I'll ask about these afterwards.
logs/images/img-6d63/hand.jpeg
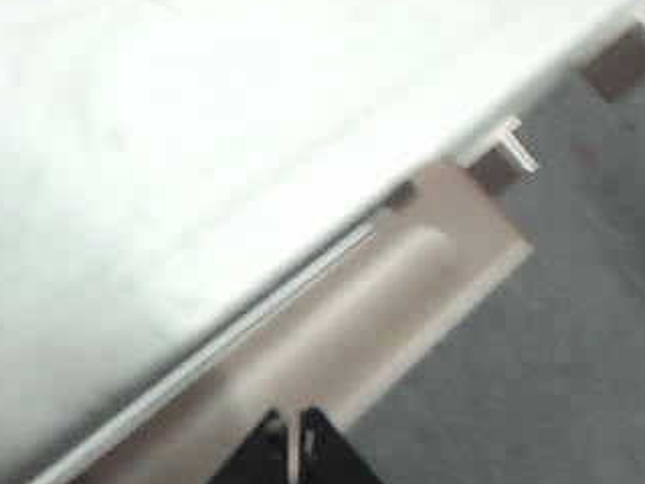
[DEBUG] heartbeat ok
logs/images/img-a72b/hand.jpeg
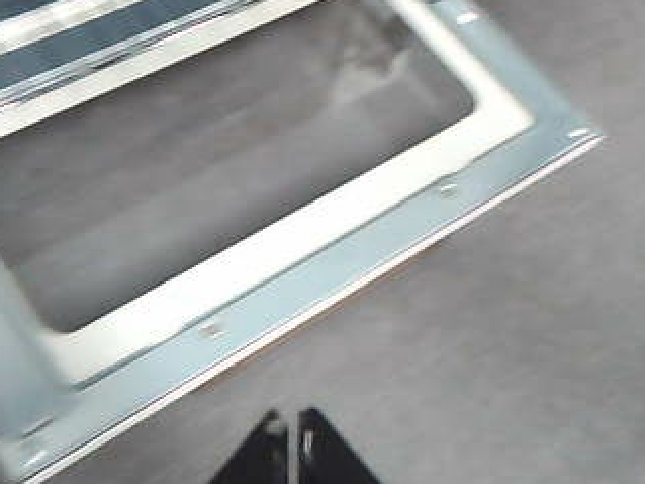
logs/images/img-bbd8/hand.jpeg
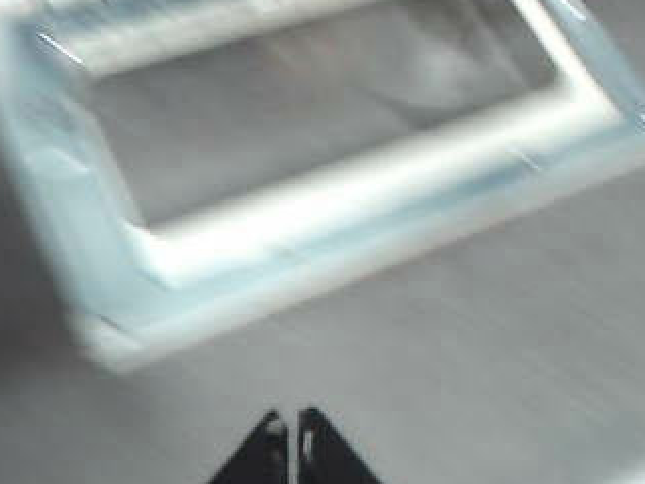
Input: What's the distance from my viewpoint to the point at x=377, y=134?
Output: Maybe 0.453 metres.
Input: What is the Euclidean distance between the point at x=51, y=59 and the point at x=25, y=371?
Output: About 0.129 metres apart.
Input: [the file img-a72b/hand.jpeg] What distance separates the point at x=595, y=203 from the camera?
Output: Roughly 0.458 metres.
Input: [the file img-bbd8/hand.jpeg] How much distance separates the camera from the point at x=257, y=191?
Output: About 0.422 metres from the camera.
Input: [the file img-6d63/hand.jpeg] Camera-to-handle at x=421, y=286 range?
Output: It's 0.175 metres away.
